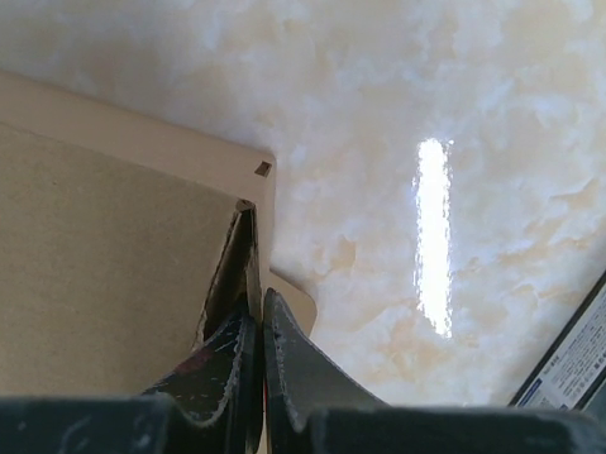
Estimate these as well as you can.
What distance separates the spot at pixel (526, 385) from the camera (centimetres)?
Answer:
Estimated at 31.6 centimetres.
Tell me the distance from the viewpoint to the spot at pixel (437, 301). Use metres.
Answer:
The spot at pixel (437, 301) sits about 0.308 metres away.
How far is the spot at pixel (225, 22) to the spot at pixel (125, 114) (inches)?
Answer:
Estimated: 3.0 inches.
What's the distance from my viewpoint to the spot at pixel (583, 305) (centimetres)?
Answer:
Approximately 30.7 centimetres.
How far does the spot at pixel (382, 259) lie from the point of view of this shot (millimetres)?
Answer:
Roughly 302 millimetres from the viewpoint.
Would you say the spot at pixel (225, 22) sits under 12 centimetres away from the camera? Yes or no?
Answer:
No.
